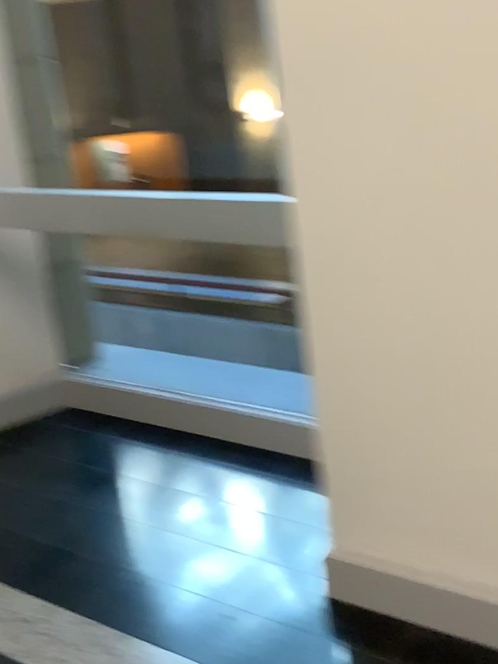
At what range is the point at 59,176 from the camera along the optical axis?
405cm

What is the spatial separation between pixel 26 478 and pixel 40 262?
88cm

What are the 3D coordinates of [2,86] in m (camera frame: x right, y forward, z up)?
(-0.90, 3.71, 0.90)

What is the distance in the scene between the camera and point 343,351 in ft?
7.54

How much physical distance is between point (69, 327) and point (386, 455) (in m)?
2.03

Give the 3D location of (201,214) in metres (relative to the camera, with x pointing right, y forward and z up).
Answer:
(-0.13, 2.76, 0.32)

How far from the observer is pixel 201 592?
2.63m

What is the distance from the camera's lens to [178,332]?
4.18m

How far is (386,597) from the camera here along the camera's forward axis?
241 centimetres

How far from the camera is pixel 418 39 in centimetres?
194

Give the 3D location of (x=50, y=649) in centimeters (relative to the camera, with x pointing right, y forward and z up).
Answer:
(-47, 251, -76)

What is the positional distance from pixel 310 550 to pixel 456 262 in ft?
3.44

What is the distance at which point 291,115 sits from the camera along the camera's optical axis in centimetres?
220

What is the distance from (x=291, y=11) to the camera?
2090 millimetres

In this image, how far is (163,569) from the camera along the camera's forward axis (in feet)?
9.08

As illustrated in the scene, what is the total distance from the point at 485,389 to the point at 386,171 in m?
0.50

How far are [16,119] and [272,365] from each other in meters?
1.33
